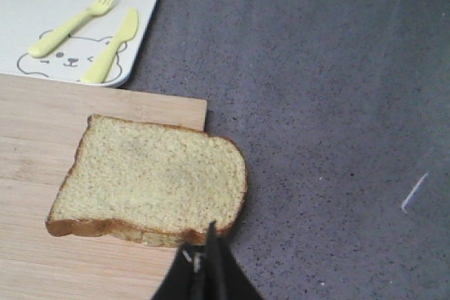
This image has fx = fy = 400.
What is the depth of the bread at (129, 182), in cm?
31.1
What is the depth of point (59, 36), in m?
0.473
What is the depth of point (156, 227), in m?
0.289
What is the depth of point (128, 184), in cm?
31.4
